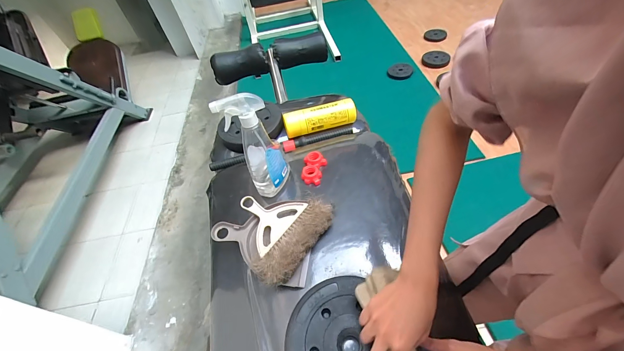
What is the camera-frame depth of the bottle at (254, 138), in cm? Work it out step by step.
Edge pixels: (222, 98), (277, 193)
Actual span across the view: about 21.8 cm
Span in pixels = sqrt((277 - 222)^2 + (193 - 98)^2) = 110 px
Focal length: about 280 px
Depth = focal length * actual span / span in pixels = 280 * 21.8 / 110 = 55.5 cm
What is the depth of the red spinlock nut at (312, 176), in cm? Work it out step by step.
Edge pixels: (300, 175), (322, 175)
Actual span across the view: about 4.7 cm
Span in pixels = 322 - 300 = 22 px
Depth = focal length * actual span / span in pixels = 280 * 4.7 / 22 = 59.8 cm
